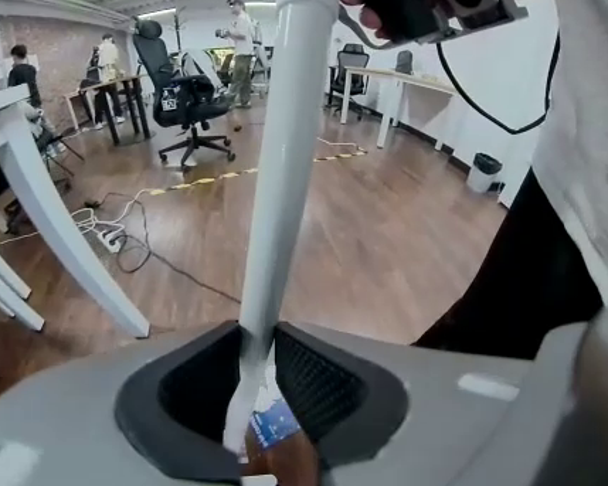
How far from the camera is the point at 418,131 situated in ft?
8.72

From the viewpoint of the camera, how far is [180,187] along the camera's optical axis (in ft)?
4.04

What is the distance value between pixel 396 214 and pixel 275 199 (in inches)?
53.41

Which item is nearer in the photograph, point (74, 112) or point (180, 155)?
point (180, 155)

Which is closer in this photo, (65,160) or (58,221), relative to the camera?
(58,221)

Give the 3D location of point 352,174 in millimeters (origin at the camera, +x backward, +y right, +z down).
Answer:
(-1604, 379, -508)

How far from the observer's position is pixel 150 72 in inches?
35.94

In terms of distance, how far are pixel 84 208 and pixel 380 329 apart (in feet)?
5.84

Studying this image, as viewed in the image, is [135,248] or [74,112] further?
[74,112]

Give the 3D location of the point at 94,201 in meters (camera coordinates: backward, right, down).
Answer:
(-0.990, -1.393, -0.245)

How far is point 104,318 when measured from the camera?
57.9cm

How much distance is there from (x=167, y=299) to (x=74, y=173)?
191.9cm

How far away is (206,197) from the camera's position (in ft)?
3.90

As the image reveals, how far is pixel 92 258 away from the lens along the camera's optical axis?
34.3cm

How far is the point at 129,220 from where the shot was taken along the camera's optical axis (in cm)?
95.1

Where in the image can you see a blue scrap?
(274, 425)

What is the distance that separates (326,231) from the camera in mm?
1108

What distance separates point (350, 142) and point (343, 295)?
6.108ft
